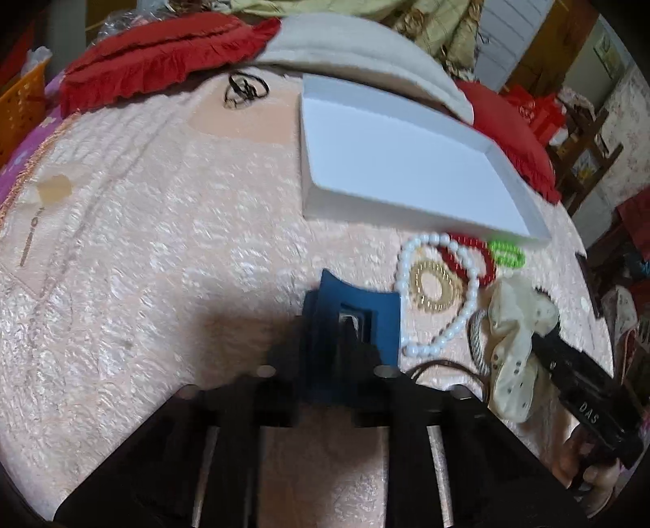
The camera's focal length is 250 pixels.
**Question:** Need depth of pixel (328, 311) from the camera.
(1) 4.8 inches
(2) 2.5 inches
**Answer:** 1

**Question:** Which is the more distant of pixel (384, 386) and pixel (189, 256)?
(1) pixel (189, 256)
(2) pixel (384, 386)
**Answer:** 1

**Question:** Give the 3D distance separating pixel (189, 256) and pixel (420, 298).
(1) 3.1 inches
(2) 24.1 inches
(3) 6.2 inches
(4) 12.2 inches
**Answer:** 3

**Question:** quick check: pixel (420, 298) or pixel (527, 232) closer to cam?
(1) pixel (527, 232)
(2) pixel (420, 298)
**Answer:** 2

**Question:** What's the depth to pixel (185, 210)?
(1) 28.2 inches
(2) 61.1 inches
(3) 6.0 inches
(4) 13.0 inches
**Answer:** 3

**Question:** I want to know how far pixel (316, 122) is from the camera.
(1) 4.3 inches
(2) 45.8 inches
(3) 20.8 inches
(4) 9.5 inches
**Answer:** 4

